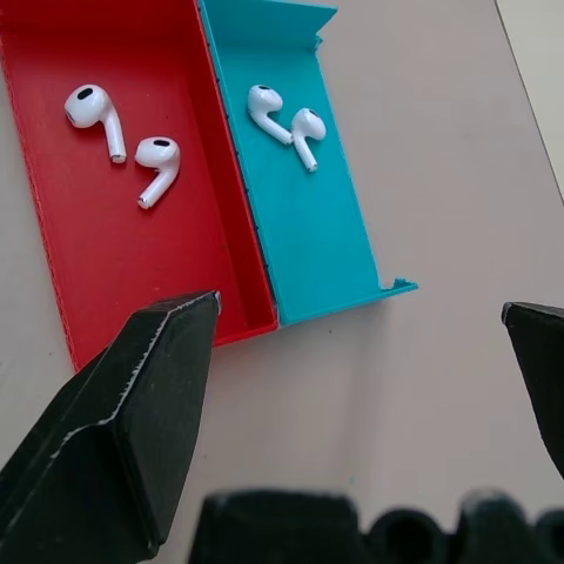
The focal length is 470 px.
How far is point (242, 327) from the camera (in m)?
0.203
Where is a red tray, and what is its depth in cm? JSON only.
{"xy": [120, 257], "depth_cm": 18.8}
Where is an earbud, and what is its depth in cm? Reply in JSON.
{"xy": [88, 106], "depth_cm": 18.1}
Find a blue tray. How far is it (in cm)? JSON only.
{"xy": [263, 40], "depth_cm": 23.4}
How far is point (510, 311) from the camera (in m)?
0.099
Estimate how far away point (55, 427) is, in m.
0.056
